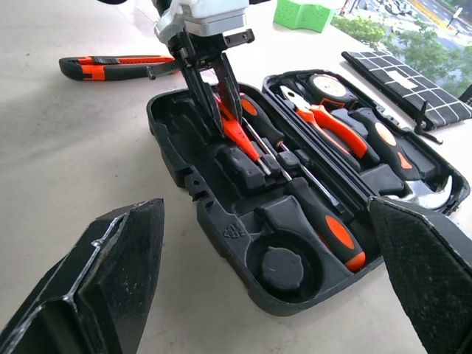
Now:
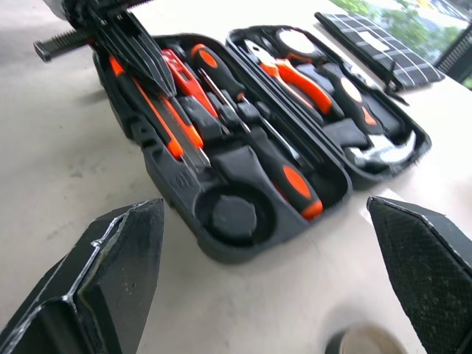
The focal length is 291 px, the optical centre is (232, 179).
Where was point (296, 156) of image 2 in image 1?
[337, 204]
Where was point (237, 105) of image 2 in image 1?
[278, 153]
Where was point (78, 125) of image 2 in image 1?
[132, 174]
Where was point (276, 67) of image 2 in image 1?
[311, 112]
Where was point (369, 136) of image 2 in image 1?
[407, 182]
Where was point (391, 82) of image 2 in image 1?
[422, 122]
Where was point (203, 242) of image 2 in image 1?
[254, 294]
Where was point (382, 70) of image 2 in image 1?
[412, 109]
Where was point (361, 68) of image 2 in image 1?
[392, 108]
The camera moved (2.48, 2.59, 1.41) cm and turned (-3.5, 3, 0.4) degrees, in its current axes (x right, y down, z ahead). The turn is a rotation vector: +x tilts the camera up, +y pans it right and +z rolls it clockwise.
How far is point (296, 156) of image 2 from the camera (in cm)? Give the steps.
In image 1: (337, 204)
Lens distortion: small
With the camera's turn undone = (337, 204) rotated by (3.5, -3, -0.4) degrees = (320, 185)
Shift in y = 185 - 156 = 29 px
Pixels from centre = 185 - 179 = 6 px
Depth = (focal length × move down - pixels from centre × move ahead) / shift = (291 × 2.59 - 6 × 1.41) / 29 = (753.69 - 8.46) / 29 = 745.23 / 29 = 25.7 cm
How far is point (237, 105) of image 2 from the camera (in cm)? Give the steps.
In image 1: (278, 153)
Lens distortion: small
With the camera's turn undone = (278, 153) rotated by (3.5, -3, -0.4) degrees = (263, 135)
Shift in y = 135 - 105 = 30 px
Pixels from centre = 135 - 179 = -44 px
Depth = (focal length × move down - pixels from centre × move ahead) / shift = (291 × 2.59 - (-44) × 1.41) / 30 = (753.69 - (-62.04)) / 30 = 815.73 / 30 = 27.2 cm
